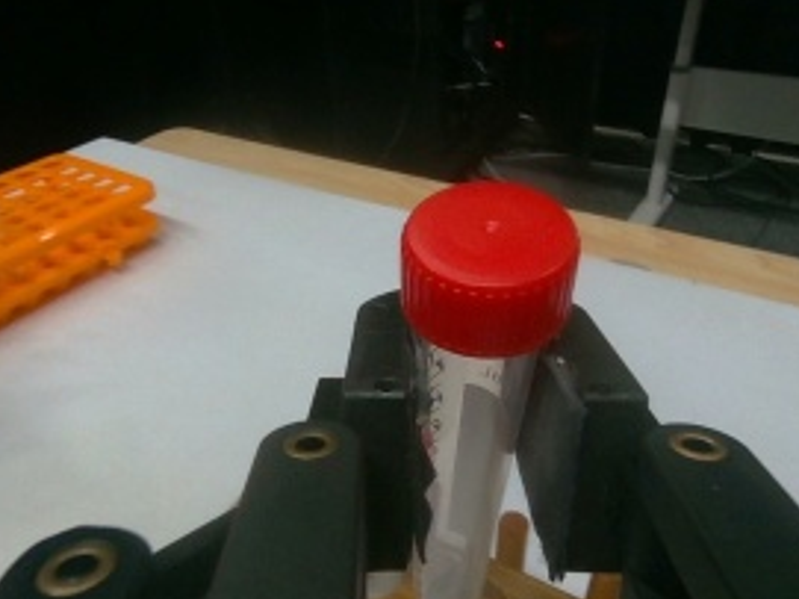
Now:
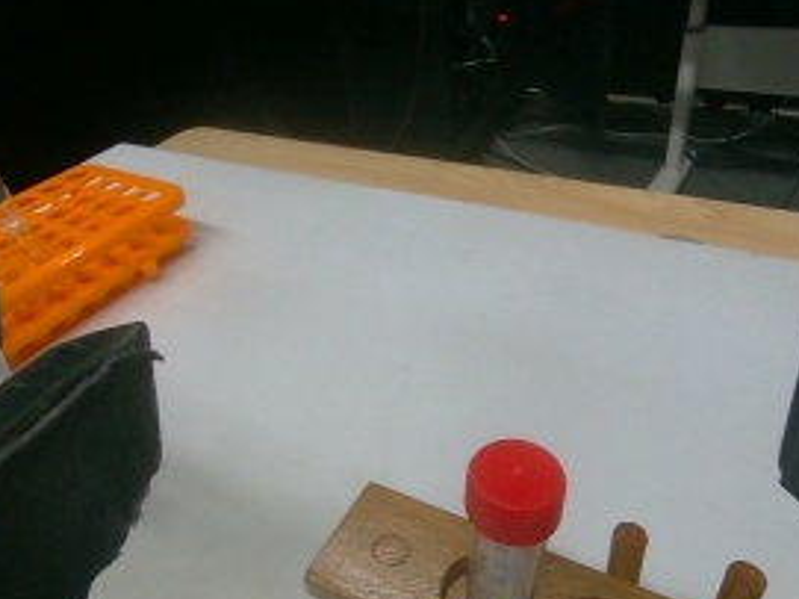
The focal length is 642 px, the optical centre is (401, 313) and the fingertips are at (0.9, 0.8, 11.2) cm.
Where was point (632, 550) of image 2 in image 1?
[516, 536]
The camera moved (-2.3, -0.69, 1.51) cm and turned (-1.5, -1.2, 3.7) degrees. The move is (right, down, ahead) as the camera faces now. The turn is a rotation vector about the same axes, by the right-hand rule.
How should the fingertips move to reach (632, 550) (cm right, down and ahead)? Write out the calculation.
Same point in image 1: (516, 536)
Lens distortion: small
With the camera's turn undone = (516, 536) rotated by (1.5, 1.2, -3.7) degrees = (542, 510)
Shift in x = 542 - 632 = -90 px
Pixels from centre = 542 - 401 = 141 px
Depth = (focal length * move right - pixels from centre * move ahead) / shift = (642 * (-2.3) - 141 * 1.51) / (-90) = (-1476.6 - 212.91) / (-90) = -1689.51 / (-90) = 18.8 cm
Right of the camera = (x - centre x) * depth / focal length = (632 - 401) * 18.8 / 642 = 6.8 cm
Down from the camera = (y - centre y) * depth / focal length = (550 - 313) * 18.8 / 642 = 6.9 cm
Offset = (right, down, depth) - fingertips = (6.8, 6.9, 18.8) - (0.9, 0.8, 11.2) = (5.9, 6.1, 7.6) cm
Between the fingers? no
